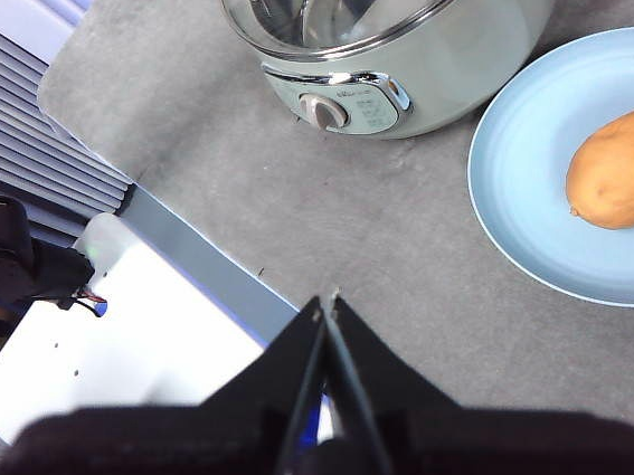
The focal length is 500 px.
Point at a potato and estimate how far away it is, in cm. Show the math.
Pixel: (622, 171)
Edges: (620, 117), (620, 227)
Size in the image = 227 − 117 = 110 px
True size ≈ 6.8 cm
Distance = focal length × true size / size in the image = 500 × 6.8 / 110 = 30.9 cm
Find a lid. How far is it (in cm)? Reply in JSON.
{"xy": [301, 1], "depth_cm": 47.1}
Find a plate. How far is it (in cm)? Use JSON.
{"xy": [612, 73], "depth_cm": 37.3}
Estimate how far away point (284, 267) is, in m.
0.455
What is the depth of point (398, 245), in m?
0.412
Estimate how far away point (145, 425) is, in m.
0.055
